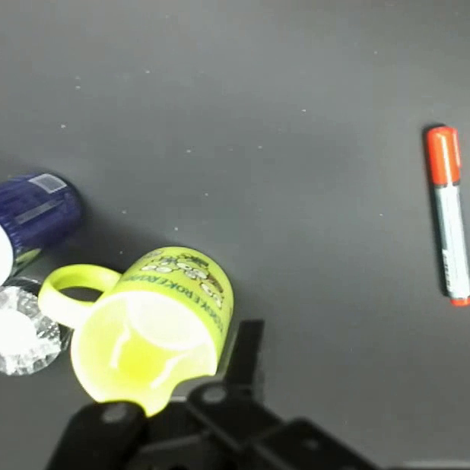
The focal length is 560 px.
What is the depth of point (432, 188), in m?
0.402
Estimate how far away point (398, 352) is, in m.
0.447
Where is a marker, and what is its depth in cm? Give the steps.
Pixel: (451, 220)
Opposite edges: (441, 126), (460, 305)
Apparent size = sqrt((460 - 441)**2 + (305 - 126)**2) = 180 px
Actual size ~ 13.3 cm
Distance = focal length * actual size / apparent size = 560 * 13.3 / 180 = 41.4 cm
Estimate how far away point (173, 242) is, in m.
0.411
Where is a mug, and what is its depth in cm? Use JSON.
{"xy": [179, 284], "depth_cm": 34.5}
